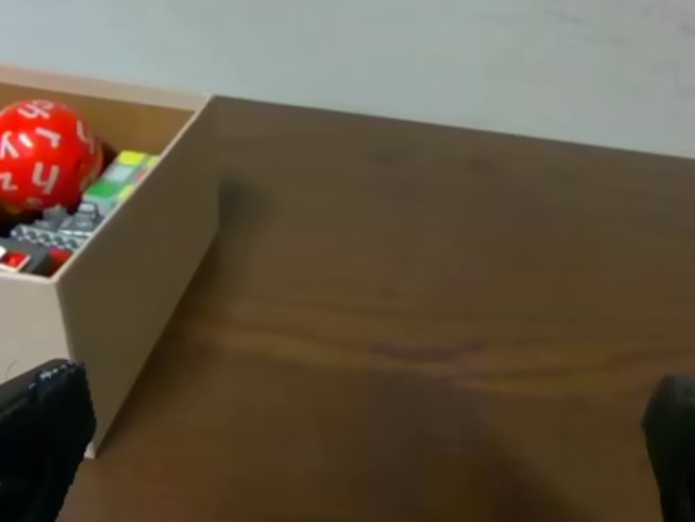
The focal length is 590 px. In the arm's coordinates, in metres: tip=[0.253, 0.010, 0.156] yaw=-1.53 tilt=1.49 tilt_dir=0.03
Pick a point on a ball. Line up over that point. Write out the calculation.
Ball: pixel (37, 143)
Spot straight below the gripper: below the picture
Gap right in the picture ≈ -0.171 m
Gap up in the picture ≈ 0.221 m
Picture right, in the arm's axes = (cos(yaw), sin(yaw)) = (cos(-1.53), sin(-1.53)) = (0.041, -0.999)
Picture up, in the arm's axes = (-sin(yaw), cos(yaw)) = (0.999, 0.041)
Move = gap right · picture right + gap up · picture up = -0.171 · (0.041, -0.999) + 0.221 · (0.999, 0.041) = (0.214, 0.180) m
Target = tip + move = (0.253, 0.010) + (0.214, 0.180) = (0.467, 0.190) m
Distance to move = √(0.214² + 0.180²) = 0.280 m
Lined up to begin with (within 0.02 m)? 0.280 ≥ 0.02, so no
